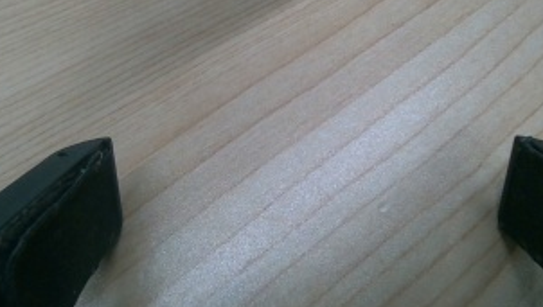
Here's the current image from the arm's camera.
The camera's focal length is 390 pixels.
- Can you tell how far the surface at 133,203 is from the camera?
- 0.101 metres
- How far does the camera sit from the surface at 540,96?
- 0.112 metres
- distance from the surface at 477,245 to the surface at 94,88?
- 0.113 metres
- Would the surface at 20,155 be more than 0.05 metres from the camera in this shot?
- yes
